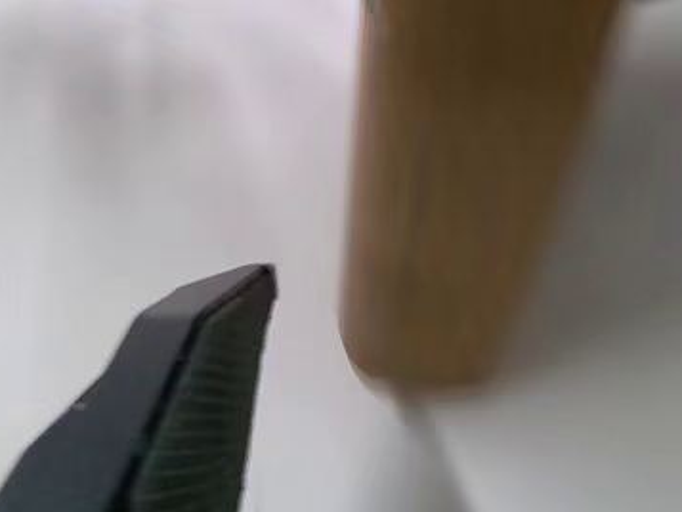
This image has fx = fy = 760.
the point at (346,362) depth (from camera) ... 14.1 cm.
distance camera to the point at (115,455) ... 6.4 cm.
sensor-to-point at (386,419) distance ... 13.2 cm.
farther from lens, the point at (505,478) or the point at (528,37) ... The point at (505,478).
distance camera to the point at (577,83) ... 8.8 cm.
